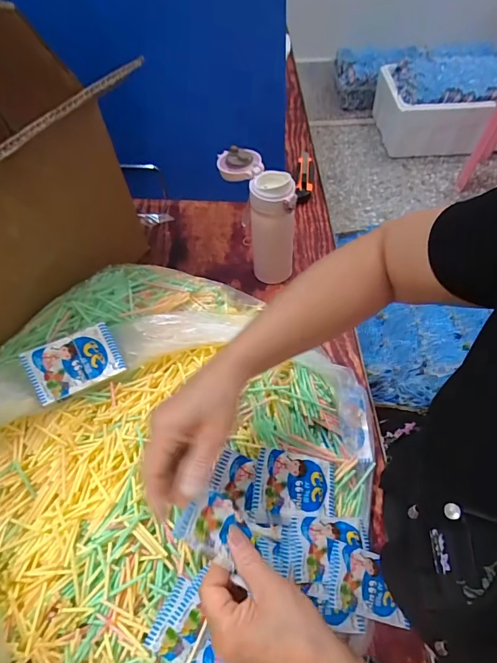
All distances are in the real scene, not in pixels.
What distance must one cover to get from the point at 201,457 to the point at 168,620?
187mm

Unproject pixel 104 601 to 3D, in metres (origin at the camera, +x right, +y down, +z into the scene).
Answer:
(-0.147, 0.276, 0.406)

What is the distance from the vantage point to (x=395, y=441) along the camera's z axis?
57.3 cm

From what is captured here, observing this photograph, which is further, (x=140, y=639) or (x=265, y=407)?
(x=265, y=407)

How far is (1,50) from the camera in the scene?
23.09 inches

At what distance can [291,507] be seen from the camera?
0.43 meters

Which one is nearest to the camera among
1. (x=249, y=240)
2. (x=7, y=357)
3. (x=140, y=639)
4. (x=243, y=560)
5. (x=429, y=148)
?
(x=243, y=560)

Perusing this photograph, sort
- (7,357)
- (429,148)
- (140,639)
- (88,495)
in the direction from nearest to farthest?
(140,639), (88,495), (7,357), (429,148)

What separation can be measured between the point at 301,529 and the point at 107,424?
270mm

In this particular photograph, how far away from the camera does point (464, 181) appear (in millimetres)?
1765

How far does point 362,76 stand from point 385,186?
901 millimetres

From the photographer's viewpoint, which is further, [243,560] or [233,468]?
[233,468]

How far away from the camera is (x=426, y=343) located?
0.80m

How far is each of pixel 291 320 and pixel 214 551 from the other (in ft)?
0.66

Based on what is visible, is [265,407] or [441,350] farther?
[441,350]

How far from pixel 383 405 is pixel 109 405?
1.555ft

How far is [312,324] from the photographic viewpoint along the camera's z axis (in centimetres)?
37.7

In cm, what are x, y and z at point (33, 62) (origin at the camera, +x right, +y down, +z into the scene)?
(-27.8, -34.8, 57.6)

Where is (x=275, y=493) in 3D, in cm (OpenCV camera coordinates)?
(3.0, 17.7, 43.2)

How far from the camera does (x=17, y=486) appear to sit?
19.44 inches

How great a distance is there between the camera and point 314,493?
1.465ft

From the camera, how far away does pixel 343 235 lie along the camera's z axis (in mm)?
996

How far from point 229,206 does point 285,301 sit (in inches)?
21.38
